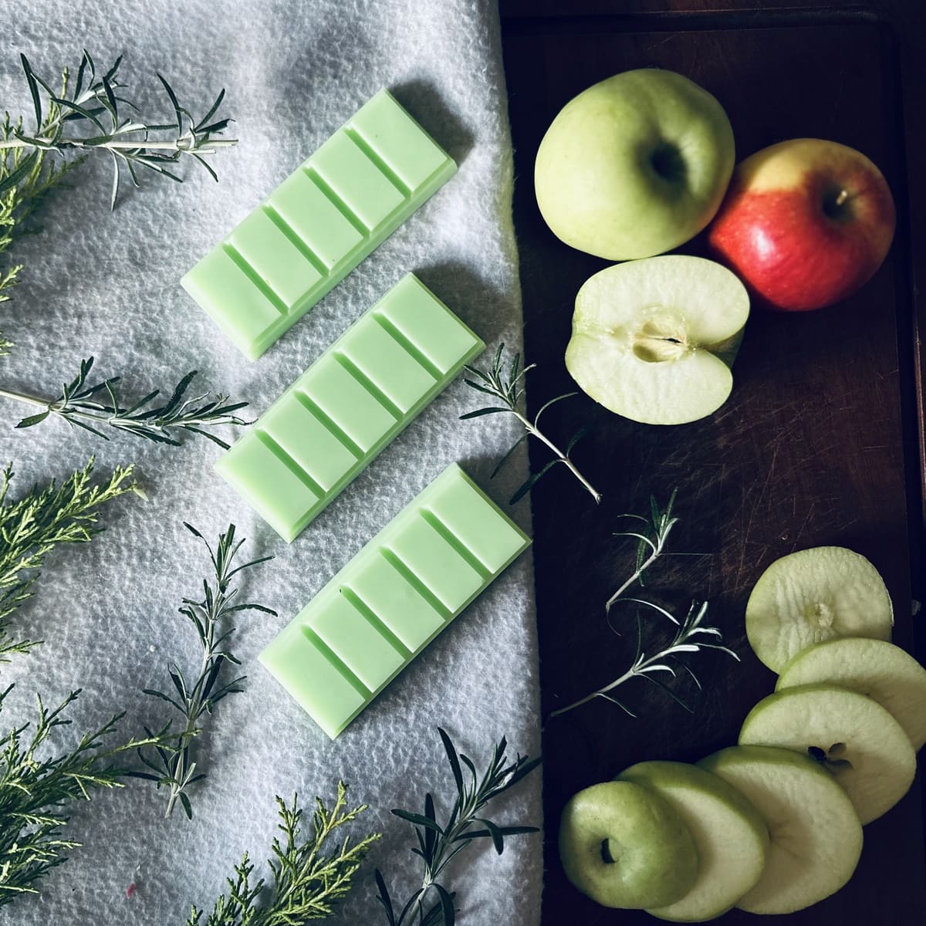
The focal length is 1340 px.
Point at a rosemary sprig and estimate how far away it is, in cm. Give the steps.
Pixel: (210, 668)
Edge pixels: (166, 816), (232, 524)
Apparent span = √((232 - 166)² + (816 - 524)²) = 299 px
Real span ≈ 11.6 cm
Depth = focal length · real span / apparent span = 1340 · 11.6 / 299 = 52.0 cm
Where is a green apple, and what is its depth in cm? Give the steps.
Pixel: (634, 163)
Edge pixels: (547, 223), (721, 106)
Apparent span = √((721 - 547)² + (223 - 106)²) = 210 px
Real span ≈ 8.1 cm
Depth = focal length · real span / apparent span = 1340 · 8.1 / 210 = 51.7 cm
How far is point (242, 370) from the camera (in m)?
0.540
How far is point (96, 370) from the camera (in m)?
0.534
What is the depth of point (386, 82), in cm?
54.5
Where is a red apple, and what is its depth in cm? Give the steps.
Pixel: (805, 223)
Edge pixels: (718, 258), (888, 190)
Apparent span = √((888 - 718)² + (258 - 190)²) = 183 px
Real span ≈ 7.3 cm
Depth = focal length · real span / apparent span = 1340 · 7.3 / 183 = 53.5 cm
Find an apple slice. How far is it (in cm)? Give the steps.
Pixel: (658, 338)
Edge pixels: (575, 379), (745, 293)
Apparent span = √((745 - 575)² + (379 - 293)²) = 191 px
Real span ≈ 7.7 cm
Depth = focal length · real span / apparent span = 1340 · 7.7 / 191 = 54.0 cm
